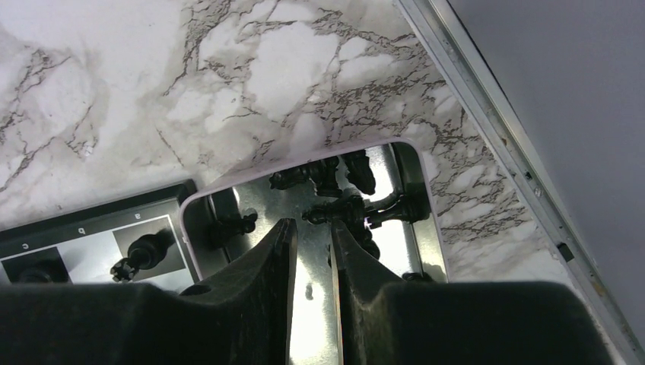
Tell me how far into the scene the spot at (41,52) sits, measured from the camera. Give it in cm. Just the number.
17.7
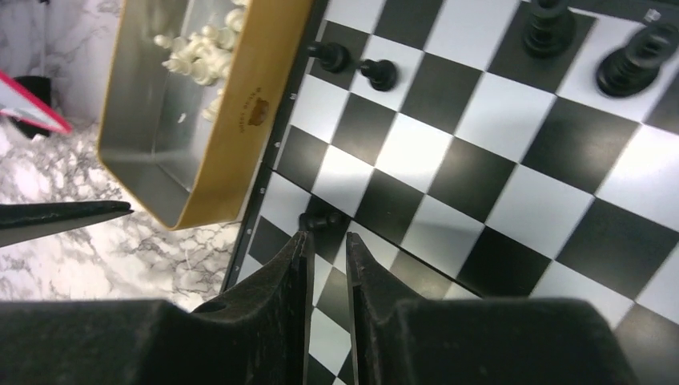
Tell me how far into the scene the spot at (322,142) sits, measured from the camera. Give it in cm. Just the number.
20.6
